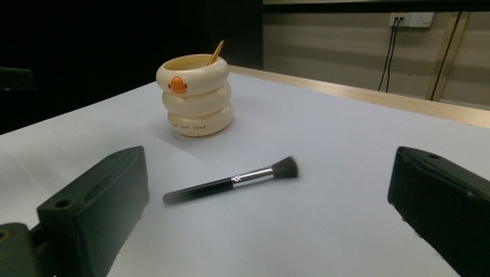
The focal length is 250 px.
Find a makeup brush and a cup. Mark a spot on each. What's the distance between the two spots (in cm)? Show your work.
Makeup brush: pixel (283, 170), depth ~ 27.4 cm
Cup: pixel (193, 83), depth ~ 31.8 cm
Difference across the image ~ 14.9 cm
Depth difference = 31.8 - 27.4 = 4.4 cm
Distance = sqrt(difference across the image**2 + depth difference**2) = sqrt(14.9**2 + 4.4**2) = 15.5 cm
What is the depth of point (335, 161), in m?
0.294
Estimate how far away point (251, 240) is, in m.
0.216
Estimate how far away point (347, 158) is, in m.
0.296
